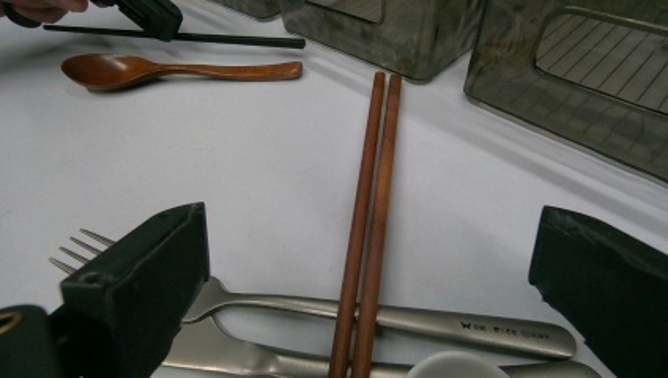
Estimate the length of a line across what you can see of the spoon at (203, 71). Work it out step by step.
True span ~ 17.9 cm
Opposite edges: (63, 71), (301, 71)
Apparent span = 301 - 63 = 238 px
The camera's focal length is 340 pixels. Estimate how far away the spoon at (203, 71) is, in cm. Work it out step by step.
Depth = focal length * true span / apparent span = 340 * 17.9 / 238 = 25.6 cm
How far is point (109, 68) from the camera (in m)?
0.255
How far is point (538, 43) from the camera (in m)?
0.162
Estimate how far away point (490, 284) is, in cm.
13.5
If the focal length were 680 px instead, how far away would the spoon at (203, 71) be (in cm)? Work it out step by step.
Depth = focal length * true span / apparent span = 680 * 17.9 / 238 = 51.1 cm
